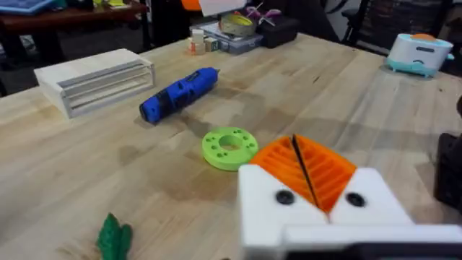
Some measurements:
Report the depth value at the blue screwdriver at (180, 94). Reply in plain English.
From the viewpoint of this photo, the blue screwdriver at (180, 94) is 19.3 in away.
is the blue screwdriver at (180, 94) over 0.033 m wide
Yes.
